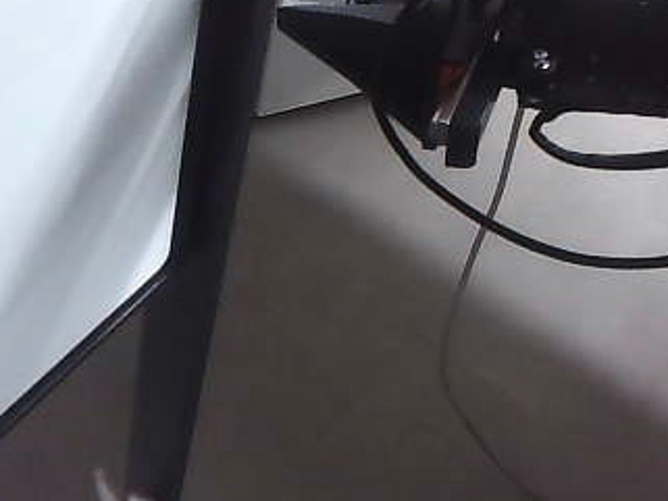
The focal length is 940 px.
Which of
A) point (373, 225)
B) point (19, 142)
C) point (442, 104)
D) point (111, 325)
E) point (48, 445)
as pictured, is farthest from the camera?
point (373, 225)

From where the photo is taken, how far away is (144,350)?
0.608 meters

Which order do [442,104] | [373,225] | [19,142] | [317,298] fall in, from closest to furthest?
[19,142] < [442,104] < [317,298] < [373,225]

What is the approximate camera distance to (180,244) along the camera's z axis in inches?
19.95

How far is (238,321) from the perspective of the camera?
134.2 centimetres

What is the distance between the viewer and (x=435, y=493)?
122.9 centimetres

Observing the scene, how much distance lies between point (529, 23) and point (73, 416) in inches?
38.52

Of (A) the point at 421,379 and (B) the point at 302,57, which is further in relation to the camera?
(B) the point at 302,57

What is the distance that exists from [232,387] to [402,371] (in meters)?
0.243

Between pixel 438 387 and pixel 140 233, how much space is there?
36.56 inches

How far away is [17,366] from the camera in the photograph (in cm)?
41.7

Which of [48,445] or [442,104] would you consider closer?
[442,104]

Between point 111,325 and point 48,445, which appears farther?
point 48,445

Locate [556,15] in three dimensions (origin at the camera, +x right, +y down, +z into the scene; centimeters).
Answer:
(8.2, -8.7, 35.1)

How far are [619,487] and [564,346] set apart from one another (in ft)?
0.729

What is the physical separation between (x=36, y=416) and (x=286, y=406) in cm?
32.1

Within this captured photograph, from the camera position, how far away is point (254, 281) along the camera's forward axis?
1397 millimetres

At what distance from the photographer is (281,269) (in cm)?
142.3

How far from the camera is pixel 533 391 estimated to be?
136.4 cm

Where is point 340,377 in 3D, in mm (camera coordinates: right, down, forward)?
(8, 174, 1314)

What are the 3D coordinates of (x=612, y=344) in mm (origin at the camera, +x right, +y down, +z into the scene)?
(412, 137, 1453)

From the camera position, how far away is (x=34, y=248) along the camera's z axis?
37.5 cm

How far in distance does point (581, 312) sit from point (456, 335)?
216 mm
